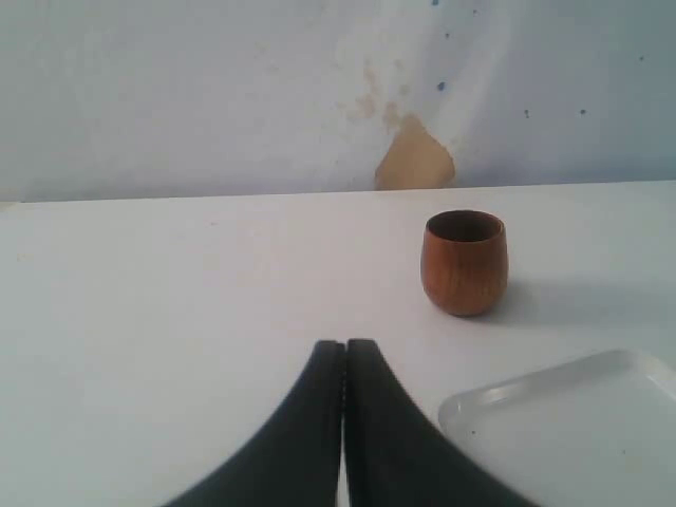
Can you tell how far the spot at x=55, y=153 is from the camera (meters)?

0.719 m

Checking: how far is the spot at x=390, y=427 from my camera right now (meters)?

0.079 m

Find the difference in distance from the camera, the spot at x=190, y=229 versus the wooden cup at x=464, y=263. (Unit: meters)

0.219 m

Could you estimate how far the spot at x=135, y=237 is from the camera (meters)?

0.624 m

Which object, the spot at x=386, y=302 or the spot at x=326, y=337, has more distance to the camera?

the spot at x=386, y=302

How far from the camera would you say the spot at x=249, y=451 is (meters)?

0.071 m

